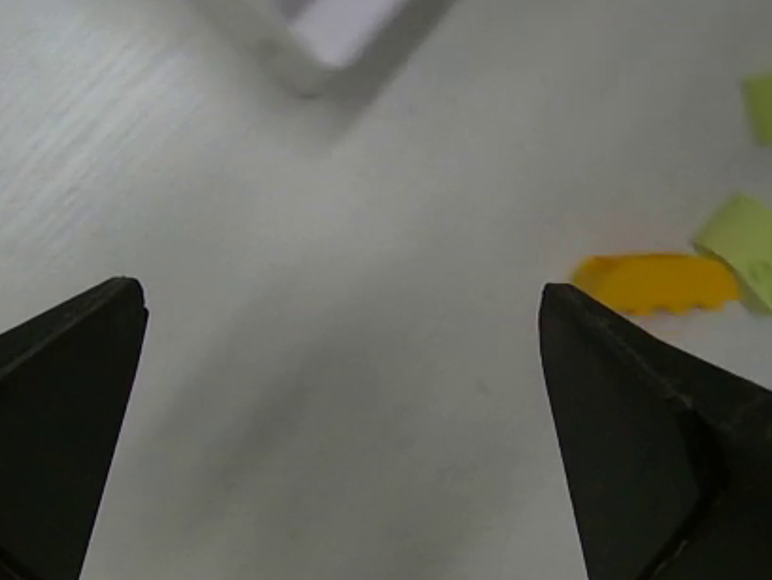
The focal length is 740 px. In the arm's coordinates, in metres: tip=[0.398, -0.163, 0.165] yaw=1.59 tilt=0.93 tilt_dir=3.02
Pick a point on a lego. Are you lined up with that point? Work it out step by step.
Lego: pixel (644, 284)
Where the gripper would land, going straight down: (284, 268)
Offset right in the picture ≈ 0.142 m
Offset up in the picture ≈ -0.007 m
Picture right, in the arm's axes = (cos(yaw), sin(yaw)) = (cos(1.59), sin(1.59)) = (-0.019, 1.000)
Picture up, in the arm's axes = (-sin(yaw), cos(yaw)) = (-1.000, -0.019)
Move = offset right * picture right + offset up * picture up = 0.142 * (-0.019, 1.000) + (-0.007) * (-1.000, -0.019) = (0.004, 0.142) m
Target = tip + move = (0.398, -0.163) + (0.004, 0.142) = (0.402, -0.021) m
Distance to move = sqrt(0.004^2 + 0.142^2) = 0.142 m
Lined up (within 0.02 m)? 0.142 >= 0.02, so no
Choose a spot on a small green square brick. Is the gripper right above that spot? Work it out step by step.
Small green square brick: pixel (748, 237)
Where the gripper would land, going straight down: (284, 268)
Offset right in the picture ≈ 0.198 m
Offset up in the picture ≈ 0.012 m
Picture right, in the arm's axes = (cos(yaw), sin(yaw)) = (cos(1.59), sin(1.59)) = (-0.019, 1.000)
Picture up, in the arm's axes = (-sin(yaw), cos(yaw)) = (-1.000, -0.019)
Move = offset right * picture right + offset up * picture up = 0.198 * (-0.019, 1.000) + 0.012 * (-1.000, -0.019) = (-0.016, 0.198) m
Target = tip + move = (0.398, -0.163) + (-0.016, 0.198) = (0.382, 0.035) m
Distance to move = sqrt((-0.016)^2 + 0.198^2) = 0.199 m
Lined up (within 0.02 m)? 0.199 >= 0.02, so no
